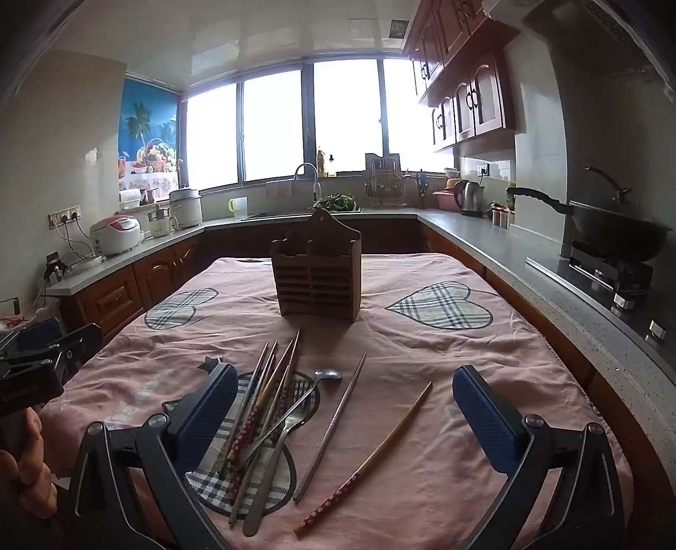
From the camera's viewpoint, the closer of point [298, 381] and point [485, 391] is point [485, 391].
The distance from the camera to point [229, 104] exceeds that to point [260, 276] by one hundred twenty-one centimetres.
Along the camera's viewing axis, point [470, 196] is one hundred forty-three centimetres out.
Relative to the camera, point [335, 180] sits at a depth of one hundred ninety-six centimetres.
